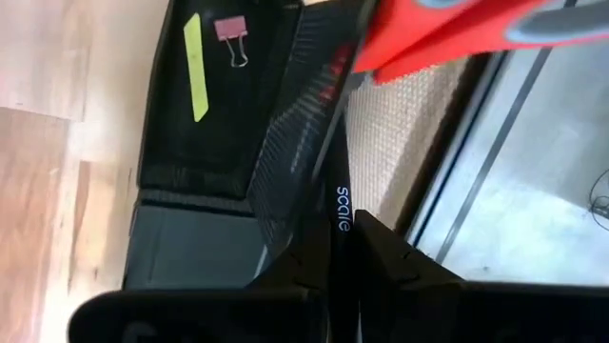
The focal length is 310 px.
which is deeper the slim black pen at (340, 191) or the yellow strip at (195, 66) the yellow strip
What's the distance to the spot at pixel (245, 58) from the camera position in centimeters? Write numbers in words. seventeen centimetres
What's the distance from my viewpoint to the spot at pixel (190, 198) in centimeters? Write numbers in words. nineteen centimetres
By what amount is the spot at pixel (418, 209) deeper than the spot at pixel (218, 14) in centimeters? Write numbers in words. ten centimetres
